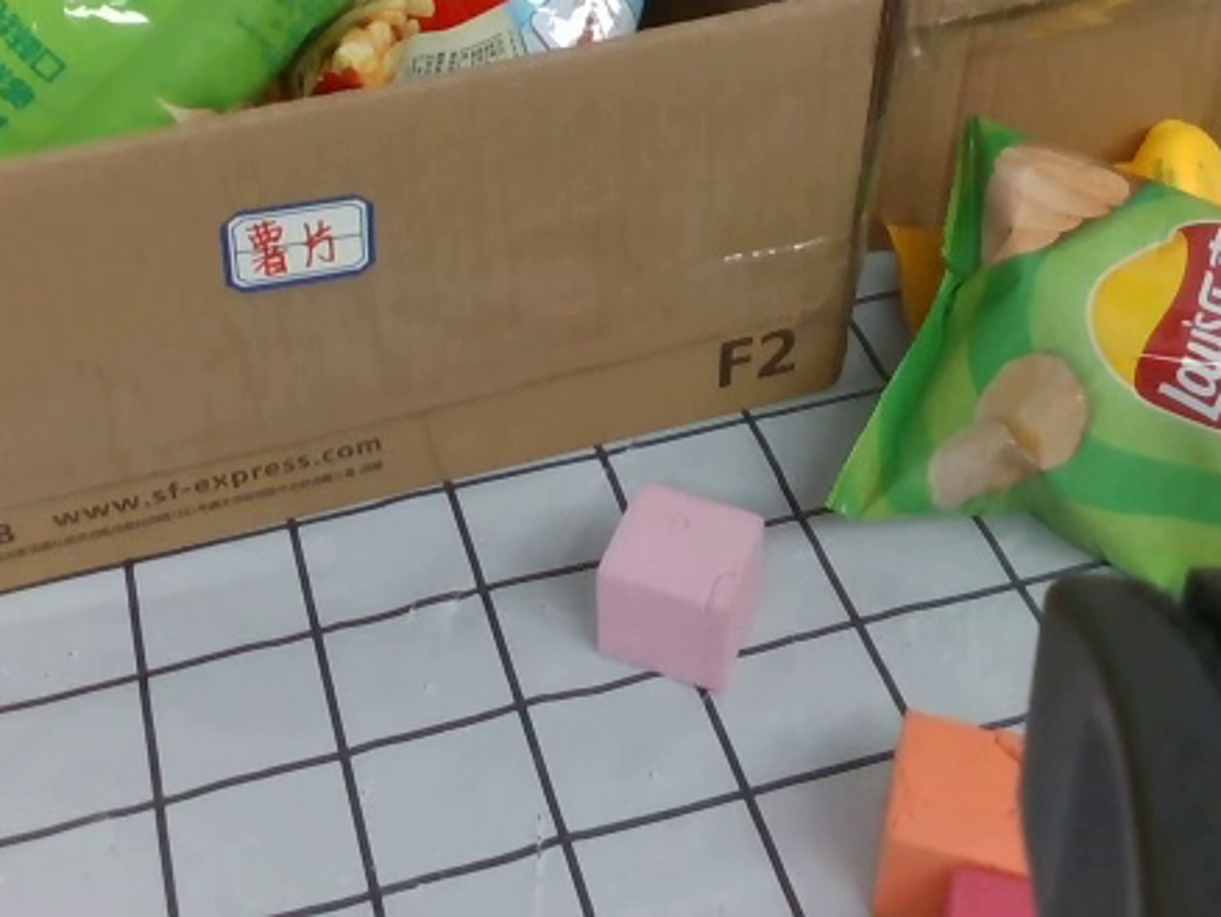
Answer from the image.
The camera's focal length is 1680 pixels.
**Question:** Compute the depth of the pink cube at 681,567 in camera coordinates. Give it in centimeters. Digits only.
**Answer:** 43.9

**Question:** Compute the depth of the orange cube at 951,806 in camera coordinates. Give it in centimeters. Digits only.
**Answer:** 38.3

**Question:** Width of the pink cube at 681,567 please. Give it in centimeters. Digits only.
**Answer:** 4.3

